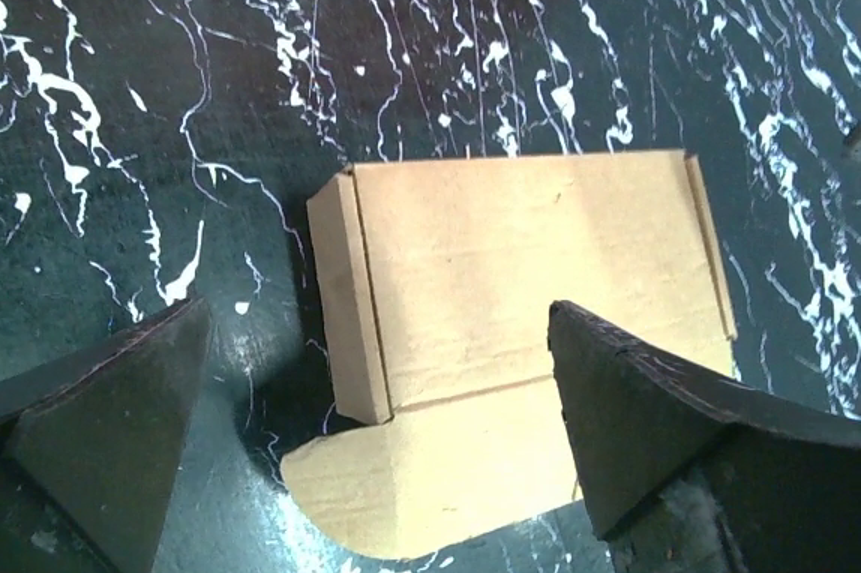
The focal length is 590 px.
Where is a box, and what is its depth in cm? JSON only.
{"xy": [446, 258], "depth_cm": 22.1}
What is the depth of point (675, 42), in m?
0.374
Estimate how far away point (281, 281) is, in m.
0.249
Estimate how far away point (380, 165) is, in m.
0.219
